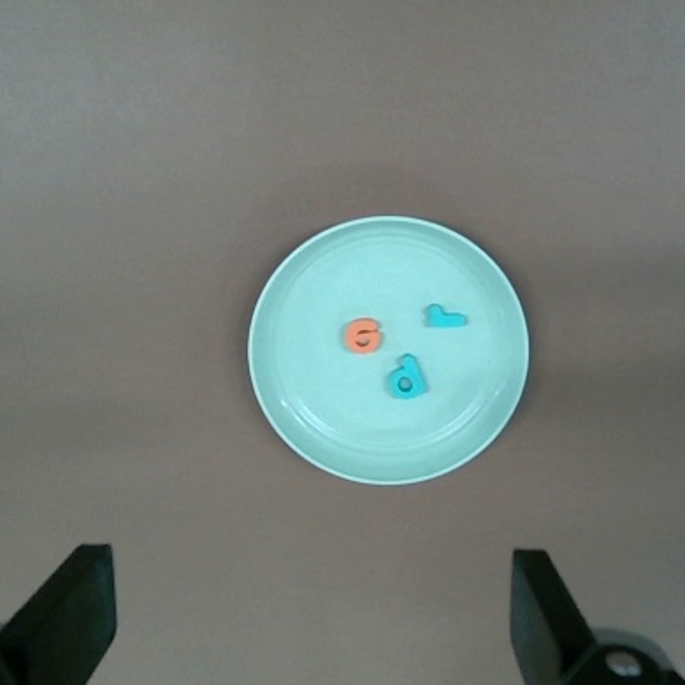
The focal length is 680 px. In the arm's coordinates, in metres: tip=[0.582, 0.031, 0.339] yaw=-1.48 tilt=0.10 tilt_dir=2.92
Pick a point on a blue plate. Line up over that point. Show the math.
Blue plate: pixel (389, 341)
Spot straight below the gripper: (358, 301)
Offset right in the image ≈ 0.021 m
Offset up in the image ≈ -0.031 m
Image right, in the arm's axes = (cos(yaw), sin(yaw)) = (cos(-1.48), sin(-1.48)) = (0.091, -0.996)
Image up, in the arm's axes = (-sin(yaw), cos(yaw)) = (0.996, 0.091)
Move = offset right * image right + offset up * image up = 0.021 * (0.091, -0.996) + (-0.031) * (0.996, 0.091) = (-0.029, -0.024) m
Target = tip + move = (0.582, 0.031) + (-0.029, -0.024) = (0.553, 0.007) m
Length of the move = sqrt((-0.029)^2 + (-0.024)^2) = 0.038 m
Already lined up (within 0.02 m)? 0.038 >= 0.02, so no
